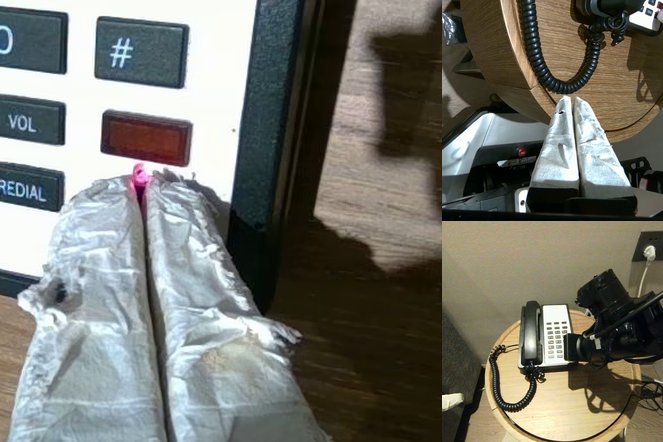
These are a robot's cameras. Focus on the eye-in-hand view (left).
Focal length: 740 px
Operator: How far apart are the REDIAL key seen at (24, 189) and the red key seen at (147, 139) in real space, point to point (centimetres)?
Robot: 2.6cm
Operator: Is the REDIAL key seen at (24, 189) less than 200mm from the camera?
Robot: yes
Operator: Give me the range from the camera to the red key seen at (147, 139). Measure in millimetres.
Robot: 124mm
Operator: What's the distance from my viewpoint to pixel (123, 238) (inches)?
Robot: 4.5in
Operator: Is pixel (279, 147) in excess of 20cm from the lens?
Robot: no
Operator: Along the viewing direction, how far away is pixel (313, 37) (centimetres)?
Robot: 12.5cm
